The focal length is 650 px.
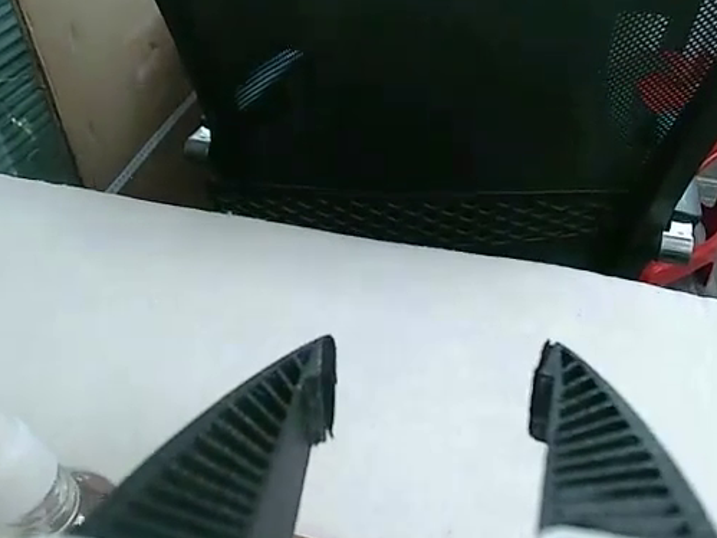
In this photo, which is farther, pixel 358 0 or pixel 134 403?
pixel 358 0

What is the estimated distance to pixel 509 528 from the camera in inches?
11.49

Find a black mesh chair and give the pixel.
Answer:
(476, 82)

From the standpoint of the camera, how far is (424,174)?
0.606 m

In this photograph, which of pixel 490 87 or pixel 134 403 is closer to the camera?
pixel 134 403

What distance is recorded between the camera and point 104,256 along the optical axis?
396 mm

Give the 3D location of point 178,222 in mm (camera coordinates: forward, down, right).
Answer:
(426, -31, -117)

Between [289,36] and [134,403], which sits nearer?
[134,403]

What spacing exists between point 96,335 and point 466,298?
21.1 cm

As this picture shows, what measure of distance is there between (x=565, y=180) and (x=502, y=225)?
76mm

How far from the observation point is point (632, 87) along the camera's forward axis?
49.3 cm

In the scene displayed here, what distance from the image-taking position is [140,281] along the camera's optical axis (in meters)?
0.383

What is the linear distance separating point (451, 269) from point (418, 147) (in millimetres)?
200

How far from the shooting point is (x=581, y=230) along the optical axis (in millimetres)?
626

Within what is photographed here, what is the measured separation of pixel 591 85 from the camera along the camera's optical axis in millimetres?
497

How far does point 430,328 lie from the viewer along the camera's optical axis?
1.231ft

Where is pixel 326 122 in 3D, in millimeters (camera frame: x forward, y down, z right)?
(577, -130, -28)

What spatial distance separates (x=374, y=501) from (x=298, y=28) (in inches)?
14.29
